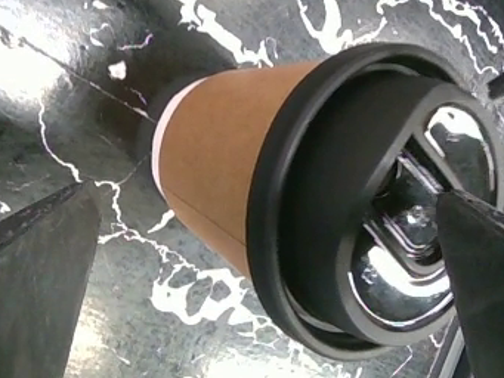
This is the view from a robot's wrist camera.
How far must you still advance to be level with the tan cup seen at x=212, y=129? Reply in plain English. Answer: About 1.1 inches.
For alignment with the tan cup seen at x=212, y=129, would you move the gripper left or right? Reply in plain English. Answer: Looks like left.
